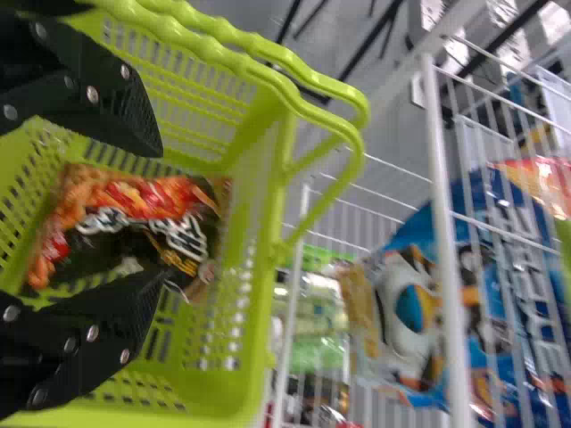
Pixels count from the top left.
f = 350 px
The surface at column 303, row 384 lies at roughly 25.9 inches from the camera.
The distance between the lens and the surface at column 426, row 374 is 14.5 inches.
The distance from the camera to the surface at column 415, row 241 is 17.0 inches.
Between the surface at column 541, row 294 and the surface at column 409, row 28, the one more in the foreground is the surface at column 541, row 294.
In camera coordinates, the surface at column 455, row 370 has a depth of 7.9 inches.
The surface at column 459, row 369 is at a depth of 7.9 inches.
